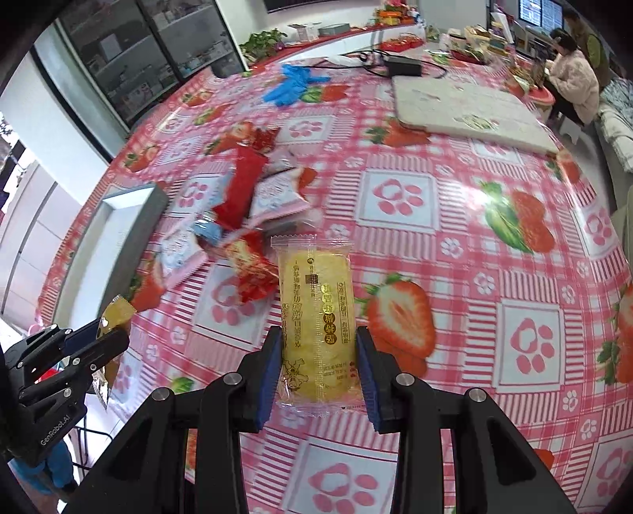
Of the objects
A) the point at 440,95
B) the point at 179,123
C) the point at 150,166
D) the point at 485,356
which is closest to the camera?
the point at 485,356

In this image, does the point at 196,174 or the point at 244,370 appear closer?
the point at 244,370

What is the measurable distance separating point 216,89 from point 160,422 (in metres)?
0.738

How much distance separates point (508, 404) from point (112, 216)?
0.586m

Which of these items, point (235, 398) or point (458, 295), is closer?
point (235, 398)

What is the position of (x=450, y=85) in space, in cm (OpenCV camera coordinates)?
(21.8, -30.5, 27.3)

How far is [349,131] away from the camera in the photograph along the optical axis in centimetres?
26.5

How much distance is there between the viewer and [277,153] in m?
0.254

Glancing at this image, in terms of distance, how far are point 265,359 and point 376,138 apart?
261 mm

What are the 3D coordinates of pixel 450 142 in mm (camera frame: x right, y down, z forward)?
(153, -150, 227)

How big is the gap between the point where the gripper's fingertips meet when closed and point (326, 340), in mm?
21

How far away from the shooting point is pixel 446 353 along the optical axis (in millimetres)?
144

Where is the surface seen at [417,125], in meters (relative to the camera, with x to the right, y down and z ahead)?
(0.118, -0.174, 0.238)

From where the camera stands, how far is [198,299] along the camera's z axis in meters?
0.205

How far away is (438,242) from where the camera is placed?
17.9cm

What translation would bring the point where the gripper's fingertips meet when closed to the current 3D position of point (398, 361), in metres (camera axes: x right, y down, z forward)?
(0.053, 0.025, 0.020)

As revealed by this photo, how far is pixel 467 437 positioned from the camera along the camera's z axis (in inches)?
2.00

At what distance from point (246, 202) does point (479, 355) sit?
0.772 ft

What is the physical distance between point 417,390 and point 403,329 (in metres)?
0.093

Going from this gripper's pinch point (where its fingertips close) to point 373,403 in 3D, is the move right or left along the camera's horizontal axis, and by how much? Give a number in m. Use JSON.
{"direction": "right", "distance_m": 0.018}

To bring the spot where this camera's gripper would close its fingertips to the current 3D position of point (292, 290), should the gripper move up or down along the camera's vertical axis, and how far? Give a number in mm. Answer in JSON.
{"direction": "up", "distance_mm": 27}

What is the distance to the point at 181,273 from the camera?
0.211 metres

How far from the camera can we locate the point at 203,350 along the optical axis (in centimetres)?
18.2

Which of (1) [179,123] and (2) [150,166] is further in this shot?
(1) [179,123]

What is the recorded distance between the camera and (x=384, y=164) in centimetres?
22.6

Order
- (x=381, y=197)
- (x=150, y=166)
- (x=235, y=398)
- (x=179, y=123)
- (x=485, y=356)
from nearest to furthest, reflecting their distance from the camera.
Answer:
(x=235, y=398) → (x=485, y=356) → (x=381, y=197) → (x=150, y=166) → (x=179, y=123)

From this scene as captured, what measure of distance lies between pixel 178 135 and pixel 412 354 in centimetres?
55.5
